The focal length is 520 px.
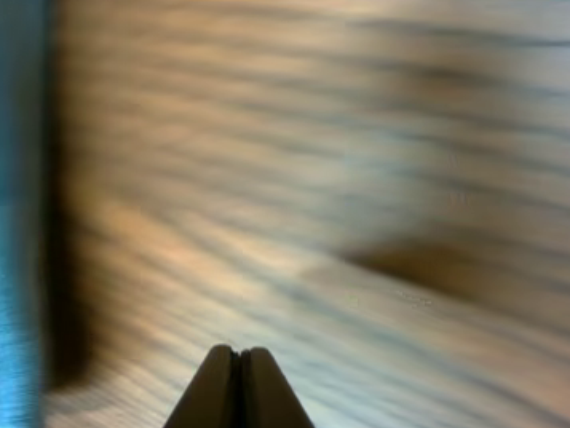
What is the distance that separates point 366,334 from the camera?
12.7 cm

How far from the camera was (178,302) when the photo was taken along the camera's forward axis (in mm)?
140

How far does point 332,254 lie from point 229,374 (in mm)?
51

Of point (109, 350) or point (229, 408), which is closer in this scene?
point (229, 408)

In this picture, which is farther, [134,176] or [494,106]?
[134,176]

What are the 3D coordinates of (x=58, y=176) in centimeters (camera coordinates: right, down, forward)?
(-6.6, -1.1, 14.4)

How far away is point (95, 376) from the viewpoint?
15.3 cm

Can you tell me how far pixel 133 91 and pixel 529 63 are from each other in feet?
0.304

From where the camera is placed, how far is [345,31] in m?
0.115

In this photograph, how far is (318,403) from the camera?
0.134 m

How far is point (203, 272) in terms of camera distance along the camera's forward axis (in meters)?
0.136

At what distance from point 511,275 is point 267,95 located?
67 mm

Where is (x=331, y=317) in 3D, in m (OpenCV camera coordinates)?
(0.011, 0.025, 0.128)

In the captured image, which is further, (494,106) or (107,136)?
(107,136)

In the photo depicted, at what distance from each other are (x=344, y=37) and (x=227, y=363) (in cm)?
7.4

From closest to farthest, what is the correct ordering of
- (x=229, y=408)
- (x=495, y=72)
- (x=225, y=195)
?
(x=229, y=408) < (x=495, y=72) < (x=225, y=195)

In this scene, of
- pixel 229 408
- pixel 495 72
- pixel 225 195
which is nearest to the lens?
pixel 229 408

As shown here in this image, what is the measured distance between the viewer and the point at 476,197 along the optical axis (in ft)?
0.374

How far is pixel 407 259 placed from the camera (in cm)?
12.1

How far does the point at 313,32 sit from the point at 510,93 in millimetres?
43

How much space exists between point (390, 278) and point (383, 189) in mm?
21

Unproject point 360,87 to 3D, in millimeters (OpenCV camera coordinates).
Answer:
(17, -28, 117)

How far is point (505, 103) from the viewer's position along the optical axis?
0.109 metres
